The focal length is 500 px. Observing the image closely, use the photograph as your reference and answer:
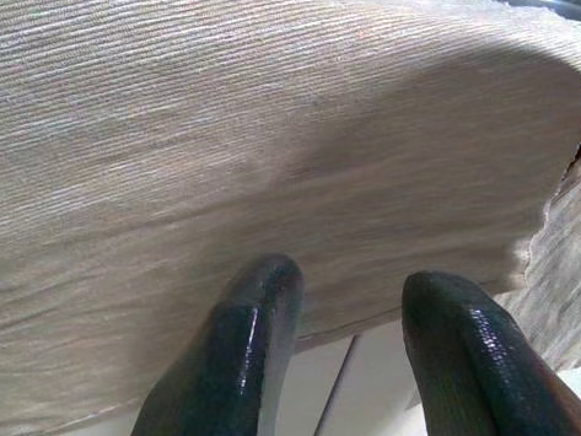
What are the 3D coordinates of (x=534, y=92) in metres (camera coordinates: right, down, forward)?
(0.098, -0.050, 0.200)

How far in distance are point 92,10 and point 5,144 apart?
0.043 metres

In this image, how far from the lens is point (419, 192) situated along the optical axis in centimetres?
21.8

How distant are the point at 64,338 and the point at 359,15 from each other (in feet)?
0.530

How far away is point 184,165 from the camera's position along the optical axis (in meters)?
0.161

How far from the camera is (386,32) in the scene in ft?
0.539

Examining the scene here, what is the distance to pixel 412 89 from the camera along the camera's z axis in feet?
0.586

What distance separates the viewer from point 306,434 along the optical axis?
375 mm

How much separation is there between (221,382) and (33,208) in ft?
0.377

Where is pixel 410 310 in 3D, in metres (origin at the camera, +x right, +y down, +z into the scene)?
(0.023, 0.017, 0.093)

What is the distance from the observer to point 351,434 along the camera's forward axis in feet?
1.315

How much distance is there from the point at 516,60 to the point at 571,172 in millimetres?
93

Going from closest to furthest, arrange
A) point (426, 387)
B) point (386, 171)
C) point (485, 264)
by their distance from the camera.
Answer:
point (426, 387) < point (386, 171) < point (485, 264)

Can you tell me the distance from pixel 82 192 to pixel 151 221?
0.082 ft

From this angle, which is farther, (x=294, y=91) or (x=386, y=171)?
(x=386, y=171)

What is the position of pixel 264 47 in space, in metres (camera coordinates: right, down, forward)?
(-0.008, -0.050, 0.151)

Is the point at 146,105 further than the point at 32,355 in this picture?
No

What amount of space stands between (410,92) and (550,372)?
13.2 cm

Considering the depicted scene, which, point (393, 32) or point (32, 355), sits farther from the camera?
point (32, 355)

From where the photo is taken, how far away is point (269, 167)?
176 mm

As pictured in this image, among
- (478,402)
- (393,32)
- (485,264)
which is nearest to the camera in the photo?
(478,402)

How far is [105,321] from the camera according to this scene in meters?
0.200

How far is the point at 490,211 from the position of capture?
253mm
